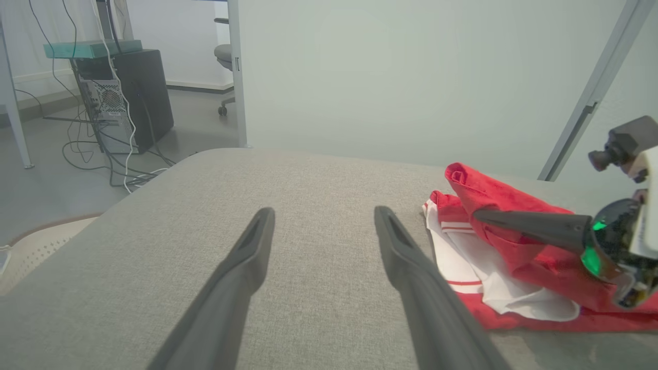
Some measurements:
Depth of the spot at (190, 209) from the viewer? Roughly 315 mm
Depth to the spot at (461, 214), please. Roughly 285 mm
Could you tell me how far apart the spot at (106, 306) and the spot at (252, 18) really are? Roughly 731 mm
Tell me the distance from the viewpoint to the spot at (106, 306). Roughly 200 mm
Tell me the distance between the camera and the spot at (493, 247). Roughly 262 mm
